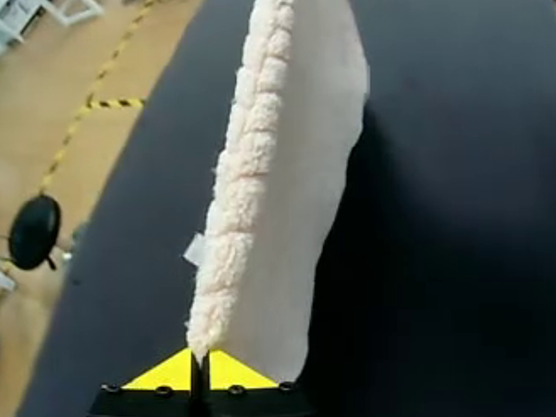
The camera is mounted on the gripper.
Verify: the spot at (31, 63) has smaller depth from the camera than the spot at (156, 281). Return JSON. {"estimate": false}
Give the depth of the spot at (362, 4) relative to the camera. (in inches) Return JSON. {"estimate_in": 19.6}
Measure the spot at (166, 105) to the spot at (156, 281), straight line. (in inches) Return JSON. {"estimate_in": 11.1}
